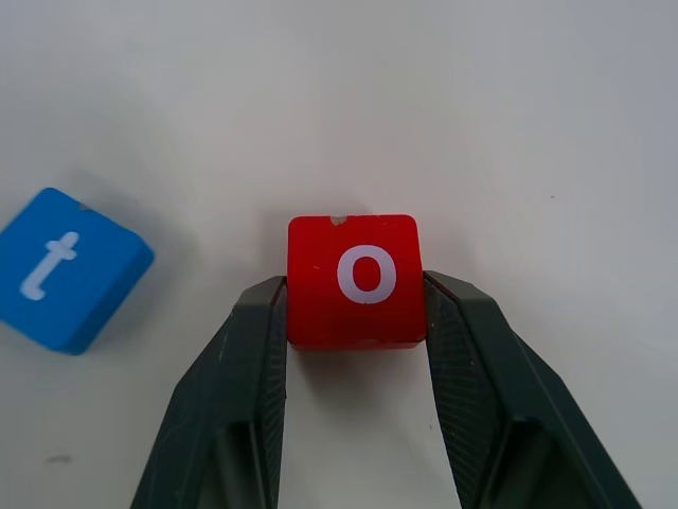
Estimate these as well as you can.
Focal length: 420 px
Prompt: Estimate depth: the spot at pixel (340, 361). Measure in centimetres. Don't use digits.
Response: eleven centimetres

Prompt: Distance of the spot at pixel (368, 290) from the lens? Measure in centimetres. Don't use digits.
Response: nine centimetres

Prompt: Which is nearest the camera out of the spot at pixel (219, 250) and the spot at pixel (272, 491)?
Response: the spot at pixel (272, 491)

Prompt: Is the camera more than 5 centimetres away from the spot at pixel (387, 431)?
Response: yes

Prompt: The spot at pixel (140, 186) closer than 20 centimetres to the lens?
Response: yes

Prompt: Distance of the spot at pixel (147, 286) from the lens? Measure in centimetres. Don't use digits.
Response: eleven centimetres

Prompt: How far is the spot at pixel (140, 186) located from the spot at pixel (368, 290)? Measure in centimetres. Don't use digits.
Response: seven centimetres

